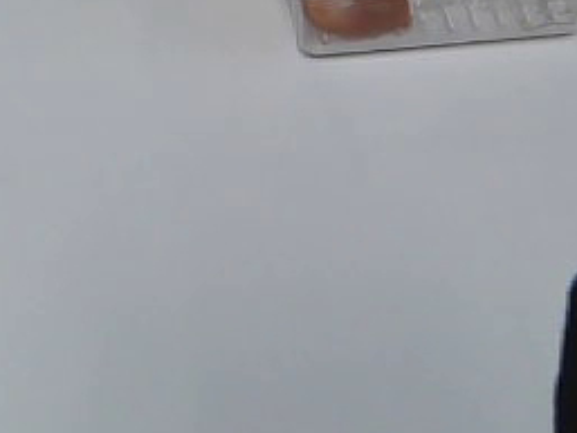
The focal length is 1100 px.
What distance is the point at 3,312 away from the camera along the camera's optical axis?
0.398 m

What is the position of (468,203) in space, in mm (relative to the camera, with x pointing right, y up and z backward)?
(68, 6, -434)

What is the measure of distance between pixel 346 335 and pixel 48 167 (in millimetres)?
133

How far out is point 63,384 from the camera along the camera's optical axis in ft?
1.262

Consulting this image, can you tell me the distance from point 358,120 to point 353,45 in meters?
0.036

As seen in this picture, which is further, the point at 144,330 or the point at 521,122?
the point at 521,122

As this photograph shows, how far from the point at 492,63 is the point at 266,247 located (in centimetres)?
13.3

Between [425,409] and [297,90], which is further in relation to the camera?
[297,90]

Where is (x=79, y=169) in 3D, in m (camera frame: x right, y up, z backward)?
(-0.082, 0.018, -0.434)

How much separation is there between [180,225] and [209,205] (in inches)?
0.56

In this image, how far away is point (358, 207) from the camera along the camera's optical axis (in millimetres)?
431

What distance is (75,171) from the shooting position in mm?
433

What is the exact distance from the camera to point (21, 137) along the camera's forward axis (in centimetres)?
44.0

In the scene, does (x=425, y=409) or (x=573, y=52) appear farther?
(x=573, y=52)

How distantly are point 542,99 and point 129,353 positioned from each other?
199mm

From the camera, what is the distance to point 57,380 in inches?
15.18

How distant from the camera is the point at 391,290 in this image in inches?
16.20

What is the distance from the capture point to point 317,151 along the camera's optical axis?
17.49 inches

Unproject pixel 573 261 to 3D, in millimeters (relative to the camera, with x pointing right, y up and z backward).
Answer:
(103, -15, -423)

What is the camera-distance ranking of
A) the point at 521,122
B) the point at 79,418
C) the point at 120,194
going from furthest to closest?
the point at 521,122
the point at 120,194
the point at 79,418

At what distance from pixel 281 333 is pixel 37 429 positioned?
0.294 ft

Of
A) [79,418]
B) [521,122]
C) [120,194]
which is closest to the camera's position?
[79,418]

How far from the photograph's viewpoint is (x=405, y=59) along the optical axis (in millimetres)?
473
